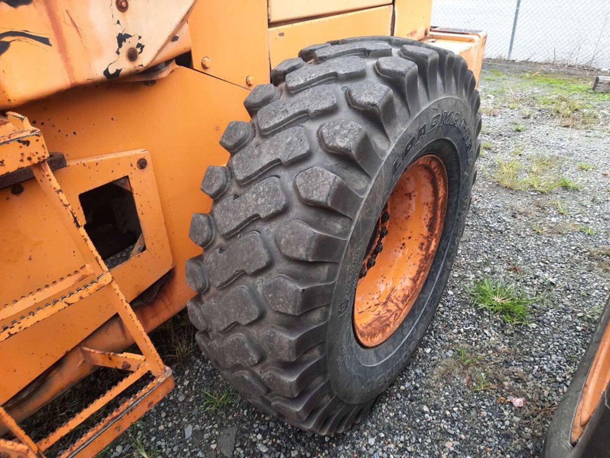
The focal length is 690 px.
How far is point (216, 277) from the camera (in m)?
1.931
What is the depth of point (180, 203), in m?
2.113
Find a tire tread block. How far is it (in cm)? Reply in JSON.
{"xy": [271, 154], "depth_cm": 188.0}
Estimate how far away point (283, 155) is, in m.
1.861
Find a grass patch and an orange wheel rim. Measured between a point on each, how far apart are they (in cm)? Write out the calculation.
Grass patch: pixel (503, 300), depth ~ 290.1 cm
Orange wheel rim: pixel (401, 251), depth ~ 261.5 cm
Difference across the image ~ 51.3 cm
Depth difference = 290.1 - 261.5 = 28.6 cm
Straight-line distance = sqrt(difference across the image**2 + depth difference**2) = sqrt(51.3**2 + 28.6**2) = 58.7 cm
